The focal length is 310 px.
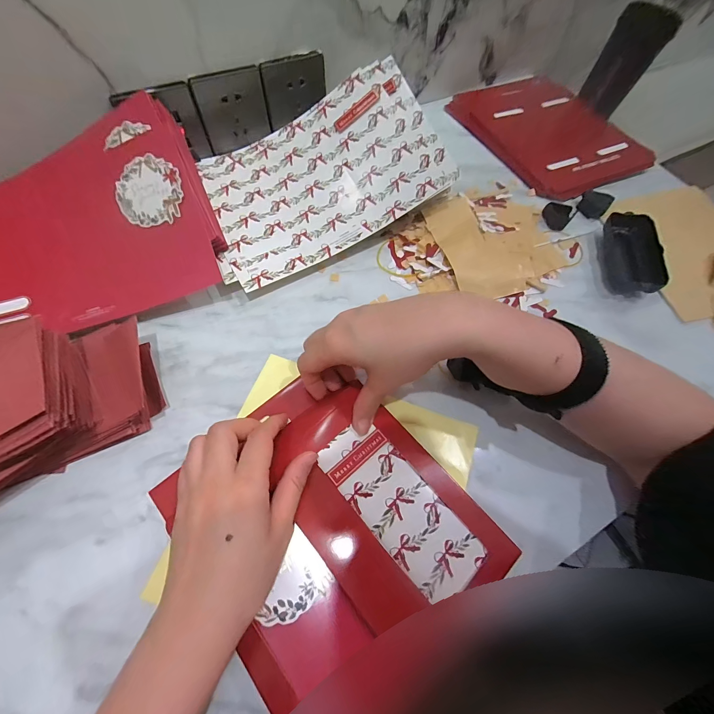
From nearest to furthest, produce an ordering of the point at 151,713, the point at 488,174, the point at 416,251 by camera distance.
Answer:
1. the point at 151,713
2. the point at 416,251
3. the point at 488,174

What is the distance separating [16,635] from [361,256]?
0.430 meters

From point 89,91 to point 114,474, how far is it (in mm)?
390

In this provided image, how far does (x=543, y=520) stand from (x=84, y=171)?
0.562m

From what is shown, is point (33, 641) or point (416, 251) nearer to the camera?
point (33, 641)

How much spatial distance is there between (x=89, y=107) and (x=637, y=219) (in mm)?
638

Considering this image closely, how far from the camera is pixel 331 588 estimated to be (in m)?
0.226

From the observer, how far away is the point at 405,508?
0.828 ft

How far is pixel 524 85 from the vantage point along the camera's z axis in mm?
538

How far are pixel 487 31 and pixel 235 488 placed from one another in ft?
2.329

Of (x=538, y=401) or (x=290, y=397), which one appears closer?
(x=538, y=401)

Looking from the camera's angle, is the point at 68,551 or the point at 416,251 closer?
the point at 68,551

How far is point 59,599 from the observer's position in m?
0.229

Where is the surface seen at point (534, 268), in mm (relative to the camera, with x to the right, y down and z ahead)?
(211, -105, 372)

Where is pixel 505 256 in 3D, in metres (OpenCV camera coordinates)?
(0.177, -0.120, 0.374)

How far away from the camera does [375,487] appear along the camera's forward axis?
258mm

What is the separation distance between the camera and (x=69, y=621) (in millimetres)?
224

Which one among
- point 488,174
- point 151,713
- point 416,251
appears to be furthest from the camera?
point 488,174

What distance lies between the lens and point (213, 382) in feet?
1.007

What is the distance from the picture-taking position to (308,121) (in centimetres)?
38.4

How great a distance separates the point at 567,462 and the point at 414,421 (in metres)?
0.144

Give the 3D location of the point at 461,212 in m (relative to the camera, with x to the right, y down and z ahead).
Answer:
(0.131, -0.182, 0.394)

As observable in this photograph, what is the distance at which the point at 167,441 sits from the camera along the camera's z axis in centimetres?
28.1
